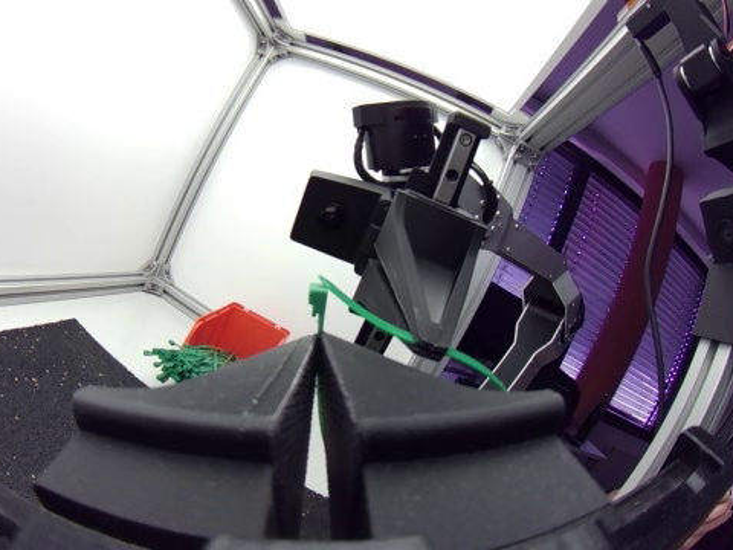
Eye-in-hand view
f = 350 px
[request] I need to know: is point (512, 34) nearer the camera than point (242, 177) is? Return a boolean.
[reply] true
[request] distance from camera to point (222, 404) in centimeters?
[reply] 5 centimetres
[request] Camera-to-point (295, 378) range in centimeters?
[reply] 6 centimetres
[request] Can you tell how far point (454, 405) is from the camera in centimeters?
[reply] 5 centimetres
[request] Can you measure point (512, 34) to point (242, 165) in centimeters?
[reply] 70 centimetres
